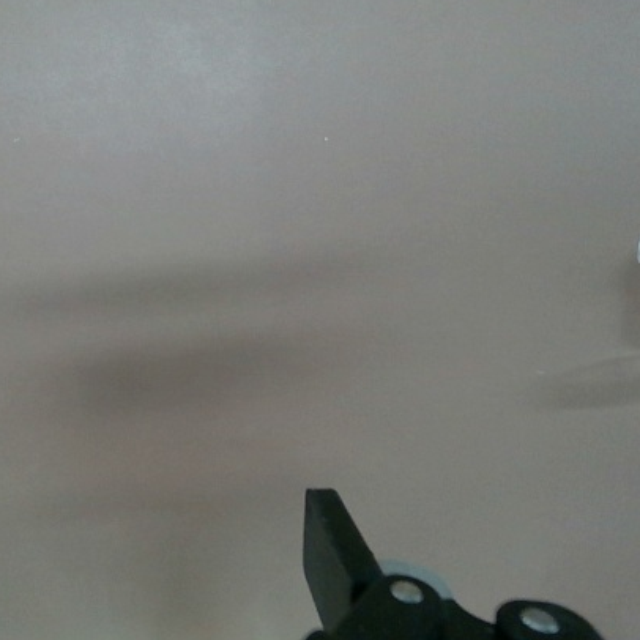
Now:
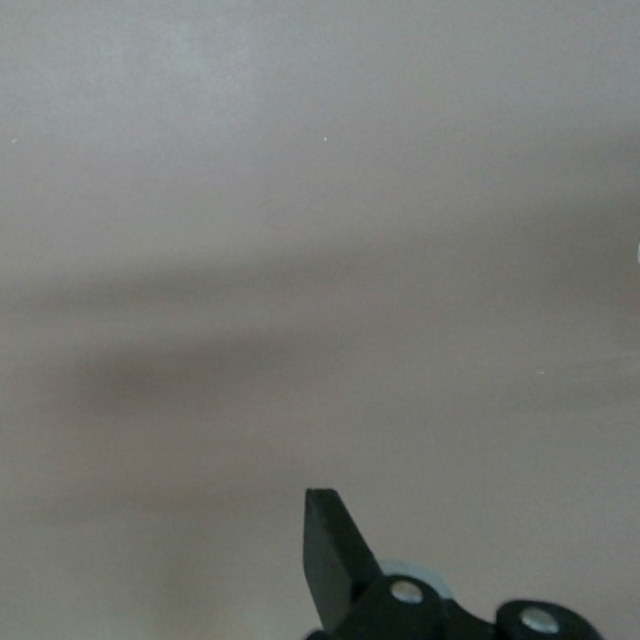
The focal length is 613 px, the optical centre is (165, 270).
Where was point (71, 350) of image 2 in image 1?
[73, 350]
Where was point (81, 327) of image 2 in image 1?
[82, 326]
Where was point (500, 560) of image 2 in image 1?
[500, 560]
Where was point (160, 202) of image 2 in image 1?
[161, 202]
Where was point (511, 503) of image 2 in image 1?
[511, 503]
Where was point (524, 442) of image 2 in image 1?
[524, 441]
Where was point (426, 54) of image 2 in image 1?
[427, 55]
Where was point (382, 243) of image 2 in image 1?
[383, 243]
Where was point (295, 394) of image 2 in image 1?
[296, 394]
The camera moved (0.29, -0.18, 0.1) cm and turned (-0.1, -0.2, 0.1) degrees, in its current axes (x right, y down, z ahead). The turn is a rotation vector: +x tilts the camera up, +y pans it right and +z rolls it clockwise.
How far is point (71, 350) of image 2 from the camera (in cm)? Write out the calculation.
In image 1: (73, 350)
Lens distortion: small
Without the rotation = (73, 350) rotated by (0.1, 0.2, -0.1) degrees = (75, 349)
Shift in x = 75 - 71 = 4 px, too small to triangulate
Depth ≈ 58.1 cm
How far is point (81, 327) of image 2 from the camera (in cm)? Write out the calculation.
In image 1: (82, 326)
Lens distortion: small
Without the rotation = (82, 326) rotated by (0.1, 0.2, -0.1) degrees = (84, 325)
Shift in x = 84 - 81 = 3 px, too small to triangulate
Depth ≈ 57.7 cm
